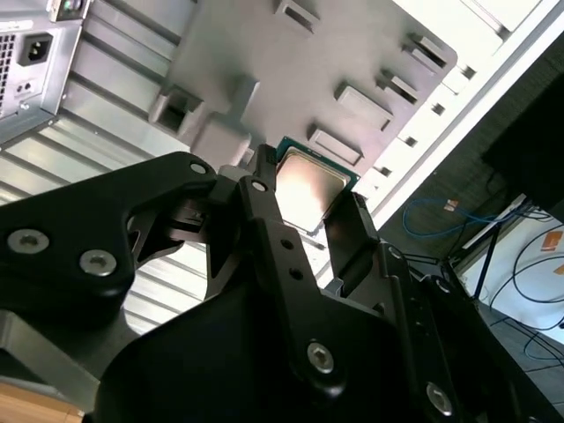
**distance from camera to the spot at (142, 125)?**
It's 35.1 cm away.

**distance from camera to the spot at (531, 386)?**
It's 8.7 cm away.

**distance from camera to the spot at (315, 157)?**
It's 14.4 cm away.

**distance from camera to the spot at (19, 353)?**
It's 6.3 cm away.

**distance from camera to the spot at (210, 65)?**
It's 31.5 cm away.

**distance from camera to the spot at (530, 167)?**
It's 106.1 cm away.

